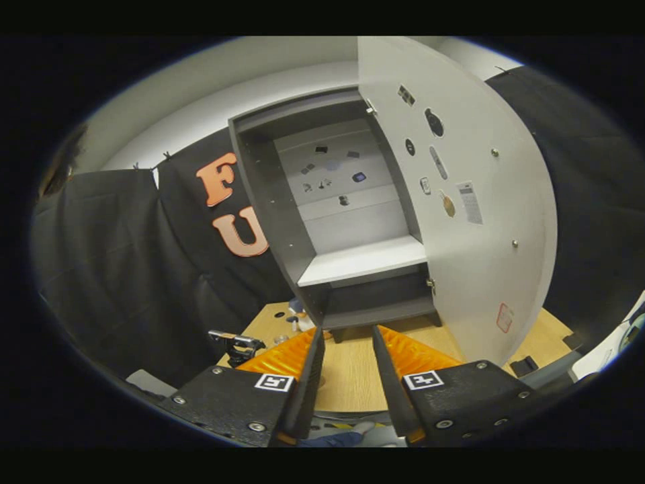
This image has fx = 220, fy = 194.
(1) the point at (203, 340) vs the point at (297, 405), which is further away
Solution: the point at (203, 340)
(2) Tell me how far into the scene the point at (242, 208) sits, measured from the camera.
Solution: about 91.1 cm
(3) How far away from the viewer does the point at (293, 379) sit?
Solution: about 7.1 cm
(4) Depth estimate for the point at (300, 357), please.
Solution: about 10.0 cm
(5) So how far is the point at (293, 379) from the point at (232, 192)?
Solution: about 97.3 cm
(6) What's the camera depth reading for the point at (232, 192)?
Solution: about 89.9 cm
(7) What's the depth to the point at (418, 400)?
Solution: about 4.9 cm
